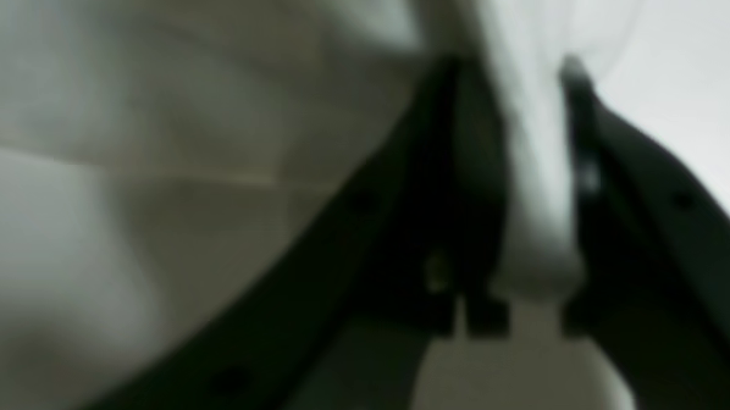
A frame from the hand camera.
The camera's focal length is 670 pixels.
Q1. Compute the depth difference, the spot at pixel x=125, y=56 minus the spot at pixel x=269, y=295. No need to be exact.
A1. It's 3 inches deeper.

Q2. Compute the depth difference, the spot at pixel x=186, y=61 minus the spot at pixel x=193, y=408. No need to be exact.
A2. It's 3 inches deeper.

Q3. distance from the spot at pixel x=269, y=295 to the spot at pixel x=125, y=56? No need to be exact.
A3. I'd say 3 inches.

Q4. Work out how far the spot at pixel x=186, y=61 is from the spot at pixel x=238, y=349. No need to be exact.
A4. 3 inches

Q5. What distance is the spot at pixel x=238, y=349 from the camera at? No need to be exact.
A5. The camera is 3 inches from the spot at pixel x=238, y=349.

